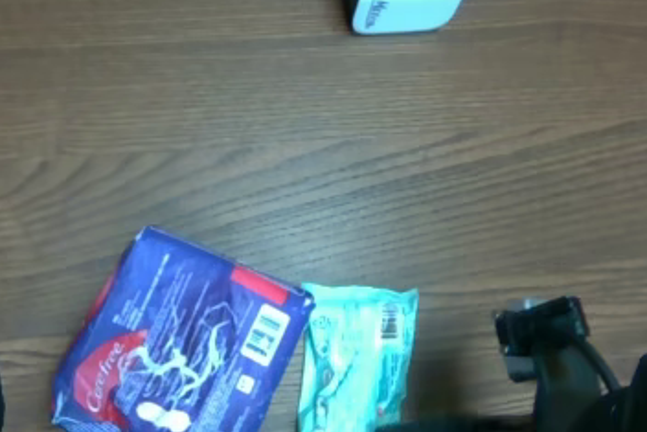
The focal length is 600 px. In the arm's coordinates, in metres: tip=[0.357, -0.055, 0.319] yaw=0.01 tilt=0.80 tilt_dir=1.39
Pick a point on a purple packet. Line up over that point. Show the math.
Purple packet: at (177, 359)
Going straight down, the gripper lands at: (213, 380)
Error right in the image ~ -0.021 m
Error up in the image ~ 0.011 m
Image right, in the arm's axes = (cos(yaw), sin(yaw)) = (cos(0.01), sin(0.01)) = (1.000, 0.010)
Image up, in the arm's axes = (-sin(yaw), cos(yaw)) = (-0.010, 1.000)
Move = error right * image right + error up * image up = -0.021 * (1.000, 0.010) + 0.011 * (-0.010, 1.000) = (-0.021, 0.011) m
New position = tip + move = (0.357, -0.055) + (-0.021, 0.011) = (0.336, -0.044) m
Distance to move = sqrt((-0.021)**2 + 0.011**2) = 0.024 m
Lined up to begin with (within 0.02 m)? 0.024 >= 0.02, so no
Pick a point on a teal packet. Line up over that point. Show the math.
Teal packet: at (361, 331)
Going straight down, the gripper lands at: (213, 380)
Error right in the image ~ 0.098 m
Error up in the image ~ 0.031 m
Image right, in the arm's axes = (cos(yaw), sin(yaw)) = (cos(0.01), sin(0.01)) = (1.000, 0.010)
Image up, in the arm's axes = (-sin(yaw), cos(yaw)) = (-0.010, 1.000)
Move = error right * image right + error up * image up = 0.098 * (1.000, 0.010) + 0.031 * (-0.010, 1.000) = (0.098, 0.032) m
New position = tip + move = (0.357, -0.055) + (0.098, 0.032) = (0.455, -0.023) m
Distance to move = sqrt(0.098**2 + 0.032**2) = 0.103 m
Lined up to begin with (within 0.02 m)? 0.103 >= 0.02, so no
